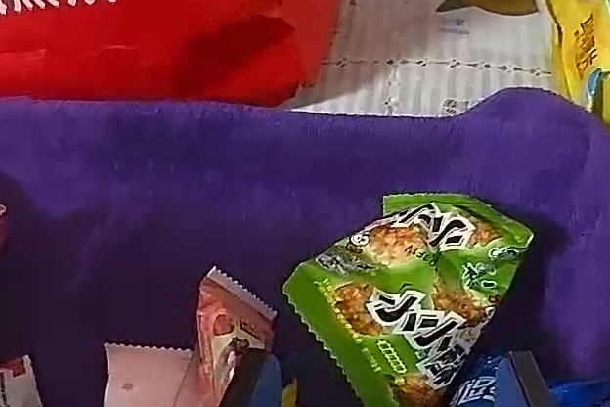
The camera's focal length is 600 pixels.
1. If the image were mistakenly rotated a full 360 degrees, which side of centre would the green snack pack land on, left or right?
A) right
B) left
A) right
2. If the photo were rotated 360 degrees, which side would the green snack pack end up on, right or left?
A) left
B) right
B) right
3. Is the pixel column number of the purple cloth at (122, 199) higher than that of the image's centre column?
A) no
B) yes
A) no
